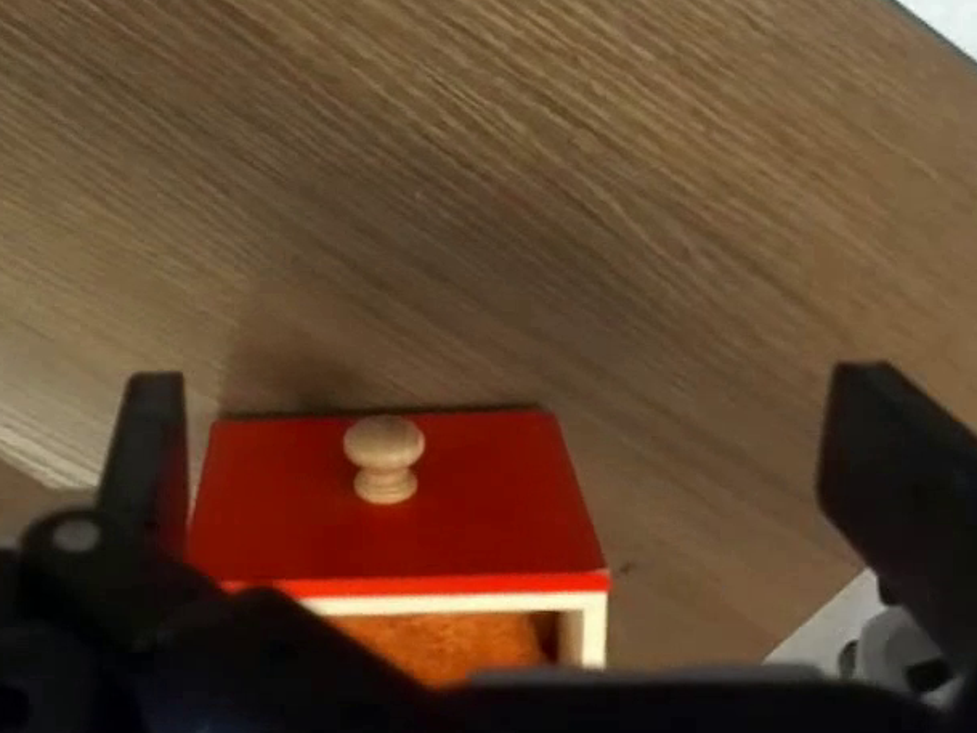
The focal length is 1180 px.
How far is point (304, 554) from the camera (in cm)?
30.2
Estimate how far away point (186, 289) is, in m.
0.386
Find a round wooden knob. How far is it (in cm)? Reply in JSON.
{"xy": [385, 443], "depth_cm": 33.0}
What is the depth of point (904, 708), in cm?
9.3
